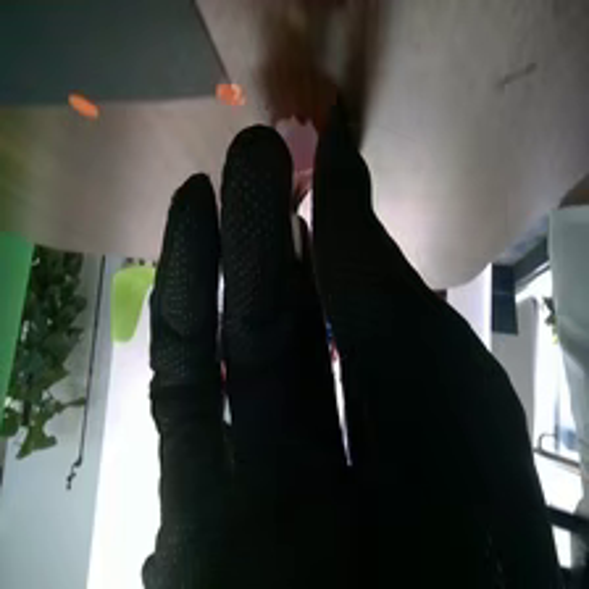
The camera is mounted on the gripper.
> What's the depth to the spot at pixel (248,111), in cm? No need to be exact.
Approximately 16 centimetres
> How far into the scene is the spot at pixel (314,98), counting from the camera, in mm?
Approximately 142 millimetres
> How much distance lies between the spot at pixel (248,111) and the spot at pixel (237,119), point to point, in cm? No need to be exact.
Approximately 1 centimetre
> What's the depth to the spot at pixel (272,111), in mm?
Approximately 153 millimetres
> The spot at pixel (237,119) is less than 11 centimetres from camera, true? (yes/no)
No
